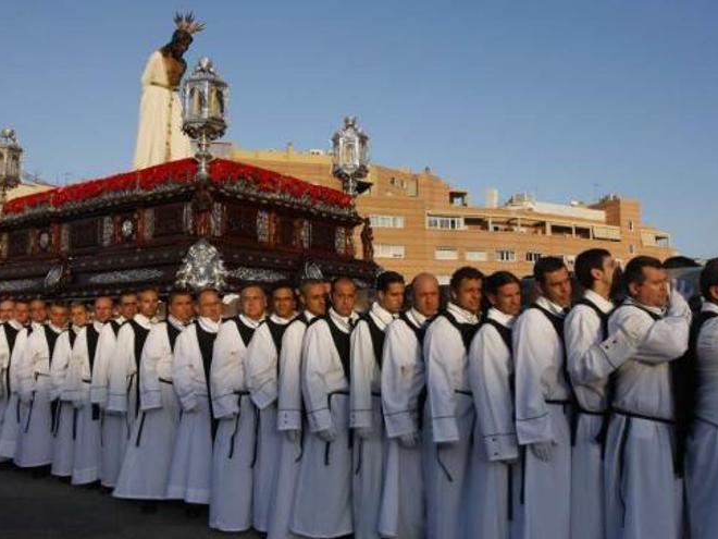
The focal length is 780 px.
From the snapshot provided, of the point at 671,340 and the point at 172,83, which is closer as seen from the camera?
the point at 671,340

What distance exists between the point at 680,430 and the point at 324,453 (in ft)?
8.34

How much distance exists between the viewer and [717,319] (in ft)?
13.2

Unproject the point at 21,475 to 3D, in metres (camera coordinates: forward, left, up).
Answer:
(8.77, 3.82, -2.32)

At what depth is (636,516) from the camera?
4.09m

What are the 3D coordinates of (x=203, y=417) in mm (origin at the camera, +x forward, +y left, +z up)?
(6789, 1355, -1293)

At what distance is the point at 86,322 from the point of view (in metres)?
8.54

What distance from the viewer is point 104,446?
7841 millimetres

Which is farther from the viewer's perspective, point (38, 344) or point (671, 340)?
point (38, 344)

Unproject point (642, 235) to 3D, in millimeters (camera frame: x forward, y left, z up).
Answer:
(75029, -27276, 3247)

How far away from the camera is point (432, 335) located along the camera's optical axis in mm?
5018

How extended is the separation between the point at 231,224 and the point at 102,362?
2962 millimetres

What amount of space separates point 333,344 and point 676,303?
2460mm

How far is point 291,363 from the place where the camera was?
5911 mm

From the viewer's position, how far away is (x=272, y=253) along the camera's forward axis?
10322mm

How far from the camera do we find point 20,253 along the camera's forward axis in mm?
12968

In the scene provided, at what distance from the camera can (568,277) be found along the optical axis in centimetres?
466

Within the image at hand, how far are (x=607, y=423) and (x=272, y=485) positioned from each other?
2778 mm

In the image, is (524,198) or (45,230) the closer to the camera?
(45,230)

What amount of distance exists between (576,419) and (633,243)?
70086mm

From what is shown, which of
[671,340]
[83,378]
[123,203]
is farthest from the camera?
[123,203]

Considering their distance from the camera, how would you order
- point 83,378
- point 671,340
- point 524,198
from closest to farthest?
point 671,340, point 83,378, point 524,198

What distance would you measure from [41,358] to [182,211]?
2.48 metres
